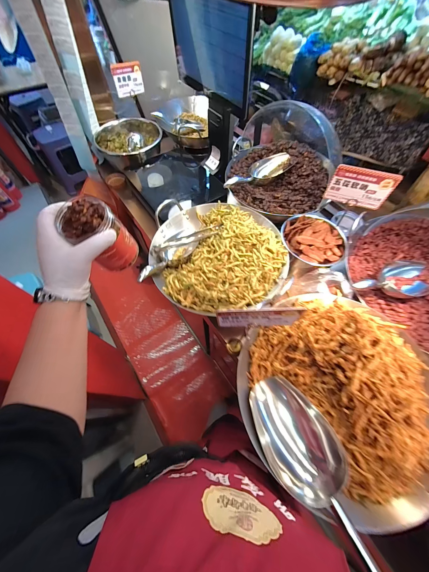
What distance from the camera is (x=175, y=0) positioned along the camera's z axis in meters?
0.70

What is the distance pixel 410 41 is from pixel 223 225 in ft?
5.66

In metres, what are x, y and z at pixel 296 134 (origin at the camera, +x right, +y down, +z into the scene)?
(0.682, -1.256, 1.787)

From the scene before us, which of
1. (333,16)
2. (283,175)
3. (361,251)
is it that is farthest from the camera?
(333,16)

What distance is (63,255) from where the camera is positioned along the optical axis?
283 mm

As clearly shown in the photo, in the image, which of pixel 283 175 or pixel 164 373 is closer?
pixel 283 175

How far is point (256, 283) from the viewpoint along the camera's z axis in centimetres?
55.7

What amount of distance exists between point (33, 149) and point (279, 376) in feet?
9.22

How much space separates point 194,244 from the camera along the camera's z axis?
25.44 inches

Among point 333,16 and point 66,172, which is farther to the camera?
point 66,172

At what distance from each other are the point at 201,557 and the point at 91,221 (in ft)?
1.23

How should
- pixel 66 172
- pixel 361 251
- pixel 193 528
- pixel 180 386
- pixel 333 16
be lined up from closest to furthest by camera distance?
pixel 193 528 → pixel 361 251 → pixel 180 386 → pixel 333 16 → pixel 66 172

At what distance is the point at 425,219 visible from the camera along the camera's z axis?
1.844 ft

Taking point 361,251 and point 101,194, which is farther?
point 101,194

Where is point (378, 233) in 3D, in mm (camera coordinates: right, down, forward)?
(462, -147, 608)

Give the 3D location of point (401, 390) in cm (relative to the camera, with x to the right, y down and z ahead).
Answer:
(31.1, 17.3, 35.7)

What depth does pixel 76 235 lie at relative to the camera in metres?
0.30

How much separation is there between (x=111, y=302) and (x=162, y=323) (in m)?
0.57

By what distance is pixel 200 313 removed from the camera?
54.7 cm

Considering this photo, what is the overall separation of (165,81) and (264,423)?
4.703 ft

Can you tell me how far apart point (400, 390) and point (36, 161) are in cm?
300.2

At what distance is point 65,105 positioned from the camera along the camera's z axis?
2.549 feet

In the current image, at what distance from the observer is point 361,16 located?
4.227 feet
